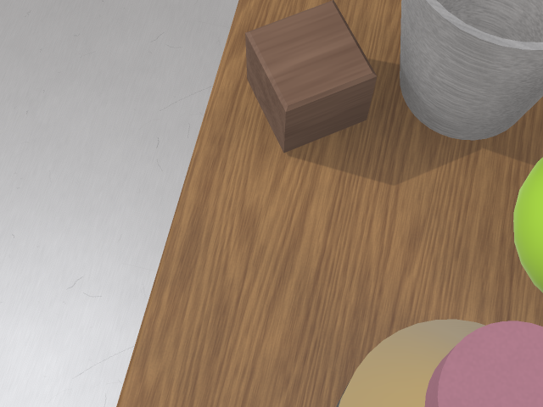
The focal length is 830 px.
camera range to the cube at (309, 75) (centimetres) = 32.6
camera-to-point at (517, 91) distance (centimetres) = 30.7
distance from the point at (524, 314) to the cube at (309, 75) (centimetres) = 12.8
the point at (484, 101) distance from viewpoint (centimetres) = 31.7
